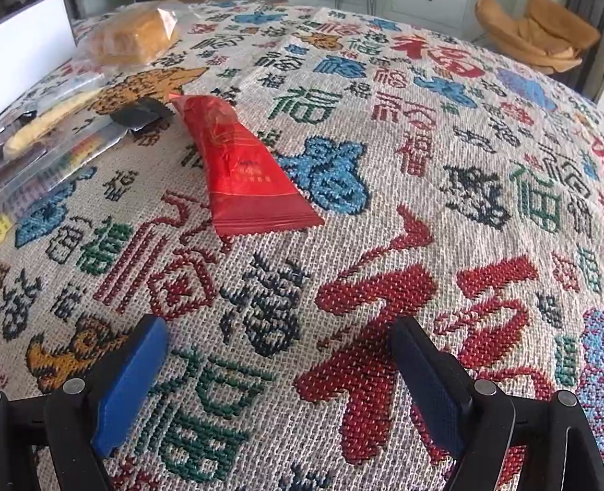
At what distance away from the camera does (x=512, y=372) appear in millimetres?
107

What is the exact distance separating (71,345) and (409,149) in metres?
0.200

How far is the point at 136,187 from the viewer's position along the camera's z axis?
154 millimetres

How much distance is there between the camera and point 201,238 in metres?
0.137

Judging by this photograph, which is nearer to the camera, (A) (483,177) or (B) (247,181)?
(B) (247,181)

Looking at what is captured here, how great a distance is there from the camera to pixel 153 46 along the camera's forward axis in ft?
0.790

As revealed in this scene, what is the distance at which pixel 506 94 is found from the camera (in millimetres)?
261

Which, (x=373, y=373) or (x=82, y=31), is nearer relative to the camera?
(x=373, y=373)

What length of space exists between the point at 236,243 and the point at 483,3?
2086mm

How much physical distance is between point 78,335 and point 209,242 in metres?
0.070

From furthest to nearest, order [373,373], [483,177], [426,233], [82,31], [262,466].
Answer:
[82,31]
[483,177]
[426,233]
[373,373]
[262,466]

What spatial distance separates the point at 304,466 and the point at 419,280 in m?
0.087

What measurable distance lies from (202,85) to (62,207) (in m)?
0.142

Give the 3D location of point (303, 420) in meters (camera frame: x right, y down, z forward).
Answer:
(0.002, 0.058, 0.096)

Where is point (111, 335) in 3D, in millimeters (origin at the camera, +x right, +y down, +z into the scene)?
(-74, 36, 107)

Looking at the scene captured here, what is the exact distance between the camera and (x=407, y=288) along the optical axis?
0.129m

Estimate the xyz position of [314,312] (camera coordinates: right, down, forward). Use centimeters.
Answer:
(0.5, 2.5, 12.0)

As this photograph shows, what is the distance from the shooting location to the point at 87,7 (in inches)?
100.15

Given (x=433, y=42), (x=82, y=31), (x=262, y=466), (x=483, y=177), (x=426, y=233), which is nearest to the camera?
(x=262, y=466)

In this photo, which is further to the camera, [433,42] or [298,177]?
[433,42]

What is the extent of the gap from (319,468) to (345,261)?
8.2 centimetres

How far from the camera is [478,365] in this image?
0.110 m

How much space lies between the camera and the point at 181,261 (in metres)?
0.129
